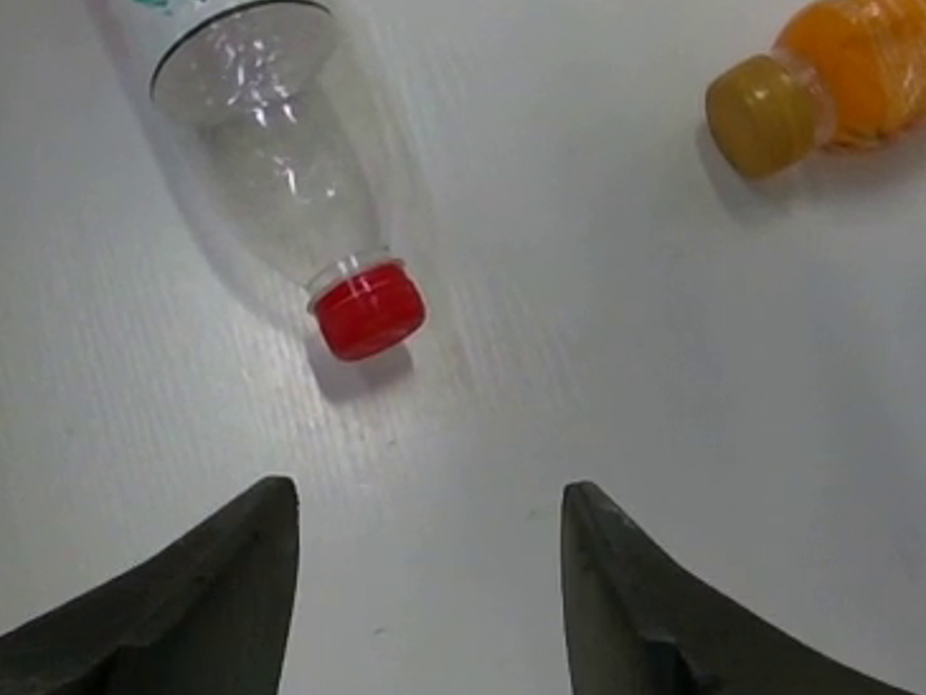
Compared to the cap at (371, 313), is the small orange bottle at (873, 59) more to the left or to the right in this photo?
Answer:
right
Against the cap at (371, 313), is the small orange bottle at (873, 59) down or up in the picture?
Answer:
up
